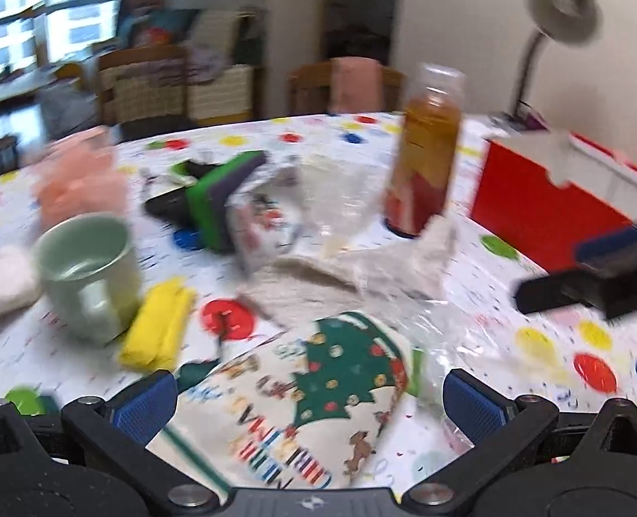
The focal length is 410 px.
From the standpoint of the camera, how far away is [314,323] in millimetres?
256

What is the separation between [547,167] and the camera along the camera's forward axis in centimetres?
59.3

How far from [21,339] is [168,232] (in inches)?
7.90

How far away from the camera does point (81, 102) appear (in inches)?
82.96

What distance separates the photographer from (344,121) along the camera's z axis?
0.793 metres

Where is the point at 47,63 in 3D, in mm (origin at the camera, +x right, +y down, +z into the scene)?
(-2877, -2123, 3340)

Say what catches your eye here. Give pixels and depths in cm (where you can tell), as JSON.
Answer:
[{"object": "green mug", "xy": [90, 277], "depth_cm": 25.3}, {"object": "pink mesh puff", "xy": [78, 178]}, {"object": "yellow sponge", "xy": [158, 324], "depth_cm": 29.8}, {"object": "red open box", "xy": [551, 194], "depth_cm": 40.4}, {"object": "Mickey-print pouch", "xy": [263, 222], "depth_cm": 39.1}, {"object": "grey fluffy cloth", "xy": [310, 282], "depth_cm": 36.6}]

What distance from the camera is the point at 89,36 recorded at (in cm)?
379.0

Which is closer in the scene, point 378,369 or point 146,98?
point 378,369

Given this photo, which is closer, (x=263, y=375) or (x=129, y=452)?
(x=129, y=452)

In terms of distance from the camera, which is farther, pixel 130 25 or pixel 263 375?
pixel 130 25

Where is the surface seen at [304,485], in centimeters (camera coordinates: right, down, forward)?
(-0.7, 11.8, 19.2)

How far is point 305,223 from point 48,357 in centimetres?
28.7

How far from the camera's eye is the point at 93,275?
0.835 feet

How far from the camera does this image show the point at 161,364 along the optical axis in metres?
0.278

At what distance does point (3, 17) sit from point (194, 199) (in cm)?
517.0

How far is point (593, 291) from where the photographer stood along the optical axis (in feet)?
0.495

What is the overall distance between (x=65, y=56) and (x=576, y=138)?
200.16 inches
